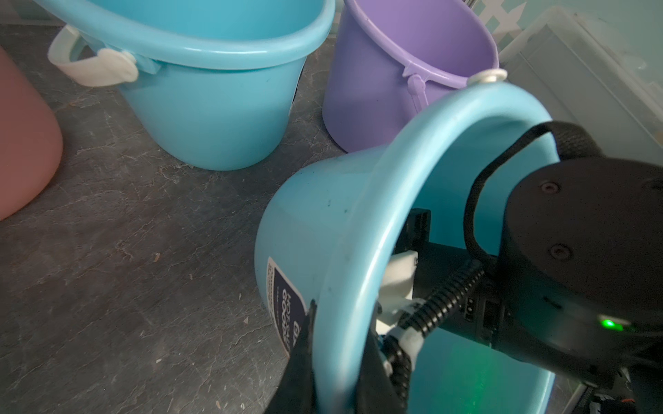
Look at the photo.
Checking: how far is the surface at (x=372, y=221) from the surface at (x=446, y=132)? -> about 3.7 centimeters
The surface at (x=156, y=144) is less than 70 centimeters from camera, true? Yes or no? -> yes
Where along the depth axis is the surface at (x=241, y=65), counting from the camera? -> about 14.8 centimeters
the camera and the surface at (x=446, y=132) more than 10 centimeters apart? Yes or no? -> no
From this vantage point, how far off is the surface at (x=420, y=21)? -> about 34.2 centimeters
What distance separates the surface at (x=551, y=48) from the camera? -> about 37.2 centimeters
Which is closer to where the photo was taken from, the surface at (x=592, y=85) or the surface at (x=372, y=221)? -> the surface at (x=372, y=221)
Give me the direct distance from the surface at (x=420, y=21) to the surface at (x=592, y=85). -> about 27.2 centimeters
